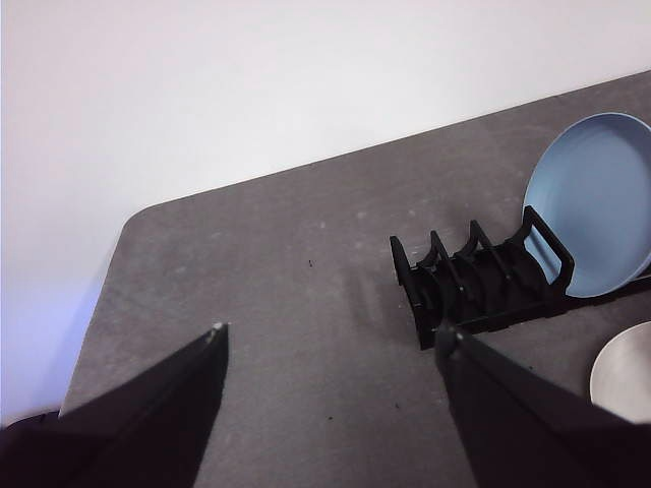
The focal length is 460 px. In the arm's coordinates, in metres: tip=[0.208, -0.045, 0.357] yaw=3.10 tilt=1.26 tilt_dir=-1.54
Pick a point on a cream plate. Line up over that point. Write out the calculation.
Cream plate: at (626, 376)
Spot straight below the gripper: below the image
Error right in the image ~ 0.223 m
Error up in the image ~ 0.186 m
Image right, in the arm's axes = (cos(yaw), sin(yaw)) = (cos(3.10), sin(3.10)) = (-0.999, 0.042)
Image up, in the arm's axes = (-sin(yaw), cos(yaw)) = (-0.042, -0.999)
Move = error right * image right + error up * image up = 0.223 * (-0.999, 0.042) + 0.186 * (-0.042, -0.999) = (-0.231, -0.176) m
New position = tip + move = (0.208, -0.045) + (-0.231, -0.176) = (-0.023, -0.221) m
Length of the move = sqrt((-0.231)**2 + (-0.176)**2) = 0.290 m
Lined up before the move (within 0.02 m)? 0.290 >= 0.02, so no
